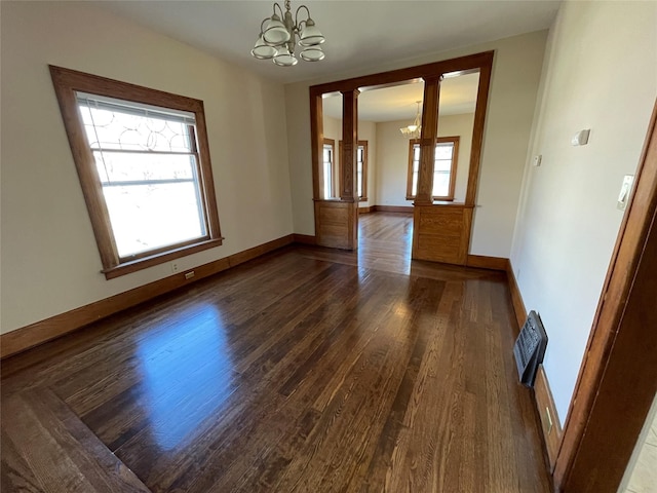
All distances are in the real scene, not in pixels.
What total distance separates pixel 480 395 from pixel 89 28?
13.1 feet

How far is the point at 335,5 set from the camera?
227cm

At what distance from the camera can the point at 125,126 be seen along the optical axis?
8.43 feet

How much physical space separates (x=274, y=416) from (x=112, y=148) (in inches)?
106

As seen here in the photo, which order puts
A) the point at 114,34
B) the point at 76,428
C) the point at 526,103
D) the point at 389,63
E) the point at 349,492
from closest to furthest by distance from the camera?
the point at 349,492 → the point at 76,428 → the point at 114,34 → the point at 526,103 → the point at 389,63

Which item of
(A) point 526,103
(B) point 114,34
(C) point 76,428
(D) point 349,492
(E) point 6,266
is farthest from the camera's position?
(A) point 526,103

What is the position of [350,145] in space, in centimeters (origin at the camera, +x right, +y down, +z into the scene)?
(33, -150, 399)

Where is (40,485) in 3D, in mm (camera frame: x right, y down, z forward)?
(-1269, 1052, 1184)

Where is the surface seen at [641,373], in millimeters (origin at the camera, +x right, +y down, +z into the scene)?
(1039, 421, 893)

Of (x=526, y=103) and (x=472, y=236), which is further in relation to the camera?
(x=472, y=236)

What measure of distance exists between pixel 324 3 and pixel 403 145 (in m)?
5.79

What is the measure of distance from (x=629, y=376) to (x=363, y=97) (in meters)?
5.16

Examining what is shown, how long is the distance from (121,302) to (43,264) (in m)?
0.70

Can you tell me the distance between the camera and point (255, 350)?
6.66 feet

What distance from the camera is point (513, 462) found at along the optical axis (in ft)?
4.01

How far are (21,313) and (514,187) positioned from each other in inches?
190

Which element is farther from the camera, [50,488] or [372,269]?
[372,269]

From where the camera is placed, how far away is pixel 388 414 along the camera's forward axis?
147 cm

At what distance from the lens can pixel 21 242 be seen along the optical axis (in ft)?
6.61

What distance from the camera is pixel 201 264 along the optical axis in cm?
342

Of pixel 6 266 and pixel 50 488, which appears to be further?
pixel 6 266

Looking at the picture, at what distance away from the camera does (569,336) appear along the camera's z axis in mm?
1261

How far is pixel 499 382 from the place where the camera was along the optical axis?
1682 mm
